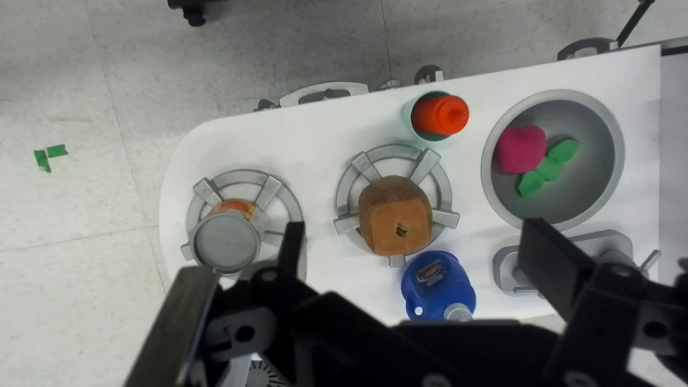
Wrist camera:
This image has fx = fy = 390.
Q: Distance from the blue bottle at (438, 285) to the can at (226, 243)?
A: 21.5 centimetres.
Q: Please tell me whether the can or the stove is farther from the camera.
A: The stove.
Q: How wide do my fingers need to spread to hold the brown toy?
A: 7.6 centimetres.
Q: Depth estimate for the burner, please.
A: 42.8 centimetres.
